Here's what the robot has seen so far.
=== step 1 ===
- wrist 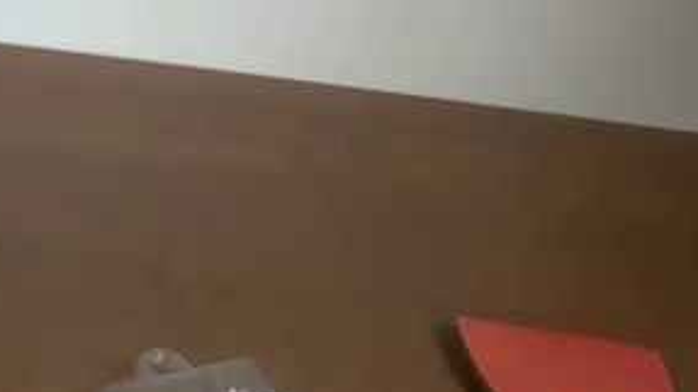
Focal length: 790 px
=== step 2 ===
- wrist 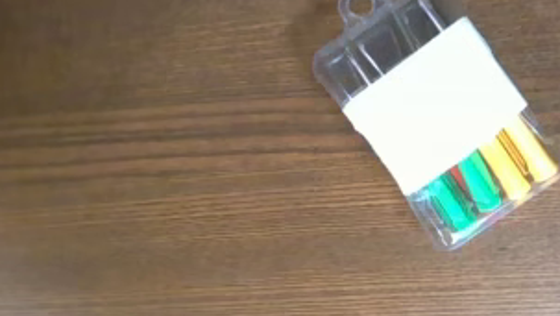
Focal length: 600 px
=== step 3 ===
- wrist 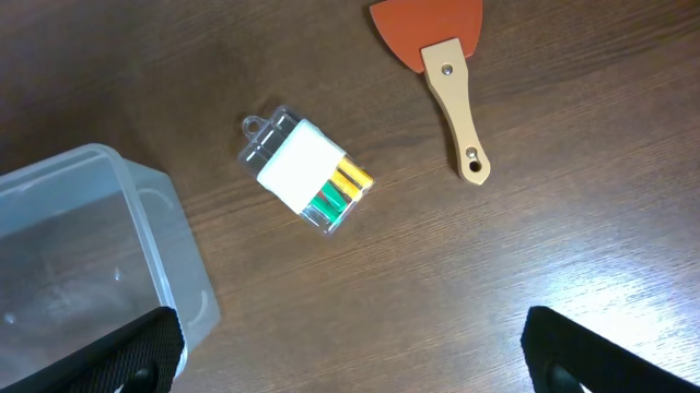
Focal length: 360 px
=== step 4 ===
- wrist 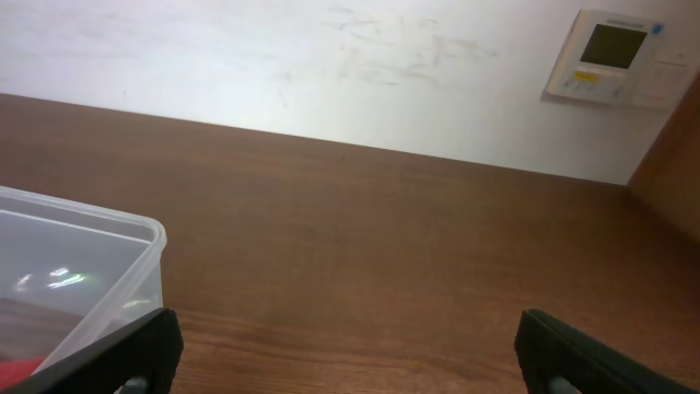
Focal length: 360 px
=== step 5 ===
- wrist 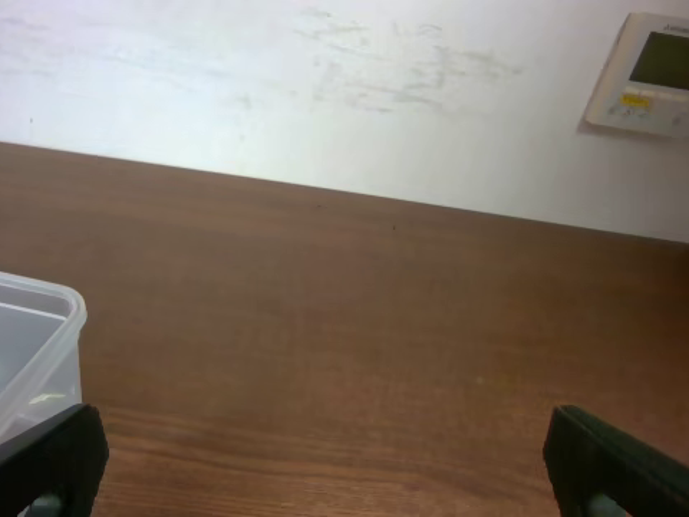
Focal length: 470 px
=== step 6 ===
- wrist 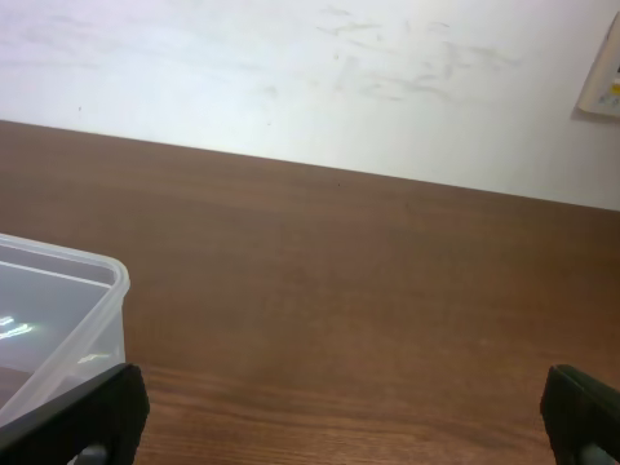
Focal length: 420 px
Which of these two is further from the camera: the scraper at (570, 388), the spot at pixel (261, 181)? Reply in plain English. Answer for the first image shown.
the spot at pixel (261, 181)
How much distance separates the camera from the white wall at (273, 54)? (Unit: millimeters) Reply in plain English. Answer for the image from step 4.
554 mm, roughly.
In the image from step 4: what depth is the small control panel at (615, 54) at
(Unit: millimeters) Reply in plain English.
It's roughly 541 mm from the lens.
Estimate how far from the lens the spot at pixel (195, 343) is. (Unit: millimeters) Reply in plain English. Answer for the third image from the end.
Close to 265 mm.
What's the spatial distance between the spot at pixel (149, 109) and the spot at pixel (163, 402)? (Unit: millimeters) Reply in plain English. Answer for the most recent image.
About 451 mm.
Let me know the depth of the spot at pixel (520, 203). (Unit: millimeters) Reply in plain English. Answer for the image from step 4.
541 mm.
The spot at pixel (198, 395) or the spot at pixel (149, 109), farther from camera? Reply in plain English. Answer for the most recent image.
I'd go with the spot at pixel (149, 109).
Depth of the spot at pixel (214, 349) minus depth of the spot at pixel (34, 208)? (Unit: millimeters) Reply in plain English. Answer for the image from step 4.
39 mm more distance.
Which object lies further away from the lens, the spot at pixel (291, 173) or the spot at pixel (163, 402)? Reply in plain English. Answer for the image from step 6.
the spot at pixel (291, 173)
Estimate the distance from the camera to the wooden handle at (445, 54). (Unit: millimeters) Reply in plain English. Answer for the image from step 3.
Maybe 313 mm.
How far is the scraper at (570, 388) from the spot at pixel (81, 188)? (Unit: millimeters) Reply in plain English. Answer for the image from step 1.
About 273 mm apart.
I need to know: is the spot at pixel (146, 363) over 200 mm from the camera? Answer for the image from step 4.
no
